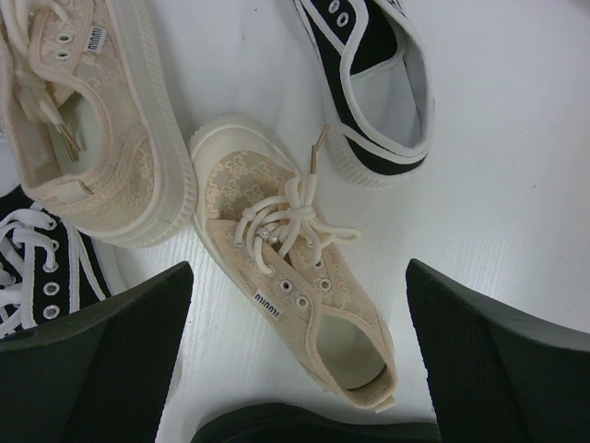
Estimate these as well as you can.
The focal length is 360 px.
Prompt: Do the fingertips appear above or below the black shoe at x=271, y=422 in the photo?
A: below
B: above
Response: B

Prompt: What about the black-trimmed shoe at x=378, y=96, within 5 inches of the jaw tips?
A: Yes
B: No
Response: B

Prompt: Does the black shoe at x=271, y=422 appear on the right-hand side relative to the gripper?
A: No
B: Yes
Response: A

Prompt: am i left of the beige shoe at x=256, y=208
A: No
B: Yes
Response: A

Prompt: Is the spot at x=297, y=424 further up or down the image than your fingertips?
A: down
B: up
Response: A

